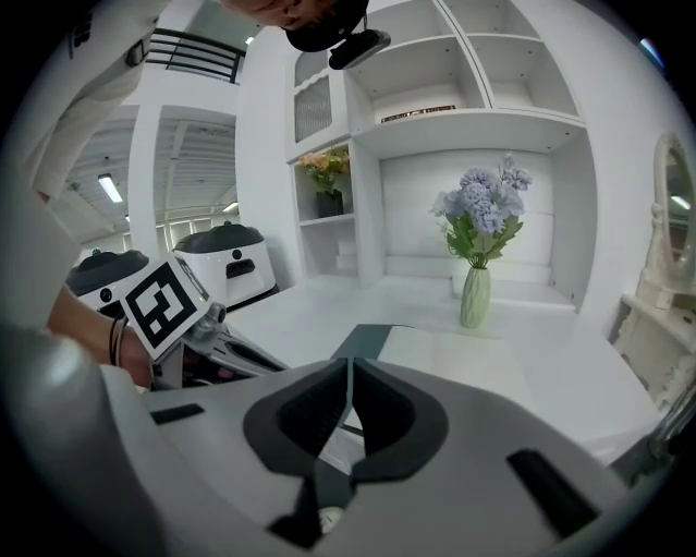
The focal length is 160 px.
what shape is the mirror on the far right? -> oval
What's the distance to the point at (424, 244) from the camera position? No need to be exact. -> 0.64 meters
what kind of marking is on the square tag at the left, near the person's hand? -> a black and white blocky code pattern
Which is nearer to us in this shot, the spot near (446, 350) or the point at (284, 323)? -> the spot near (446, 350)
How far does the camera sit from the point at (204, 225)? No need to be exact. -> 3.68 meters
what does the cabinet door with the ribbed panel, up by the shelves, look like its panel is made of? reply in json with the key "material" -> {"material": "glass"}
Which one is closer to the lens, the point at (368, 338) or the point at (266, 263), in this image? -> the point at (368, 338)
